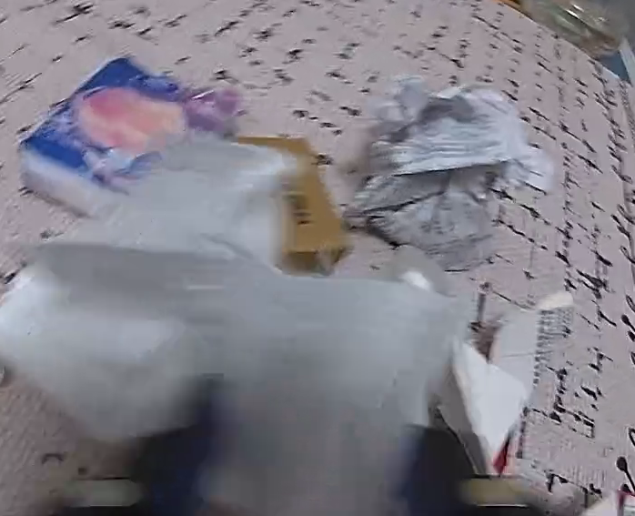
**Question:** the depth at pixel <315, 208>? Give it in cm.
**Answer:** 16.2 centimeters

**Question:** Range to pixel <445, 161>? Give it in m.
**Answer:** 0.175 meters

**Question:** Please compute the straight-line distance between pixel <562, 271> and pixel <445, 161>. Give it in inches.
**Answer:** 4.2 inches

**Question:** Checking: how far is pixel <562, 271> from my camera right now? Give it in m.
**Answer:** 0.242 meters

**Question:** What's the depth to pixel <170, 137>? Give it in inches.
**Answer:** 6.8 inches

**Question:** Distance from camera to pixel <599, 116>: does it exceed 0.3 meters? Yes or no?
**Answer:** Yes

